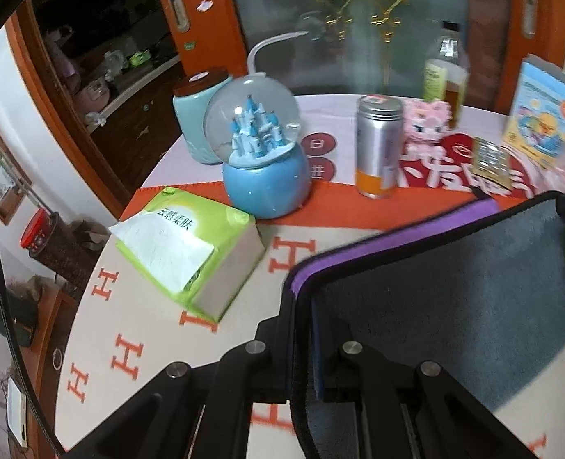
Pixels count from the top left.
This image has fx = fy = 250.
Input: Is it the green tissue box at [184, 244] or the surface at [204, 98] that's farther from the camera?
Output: the surface at [204, 98]
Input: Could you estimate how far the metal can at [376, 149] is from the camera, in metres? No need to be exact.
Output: 0.23 m
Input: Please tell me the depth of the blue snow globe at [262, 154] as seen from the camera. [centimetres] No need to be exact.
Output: 24 cm
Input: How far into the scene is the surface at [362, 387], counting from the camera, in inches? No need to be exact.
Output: 2 in
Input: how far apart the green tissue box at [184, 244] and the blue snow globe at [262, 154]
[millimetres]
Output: 114 mm
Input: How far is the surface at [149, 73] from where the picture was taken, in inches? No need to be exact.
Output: 46 in
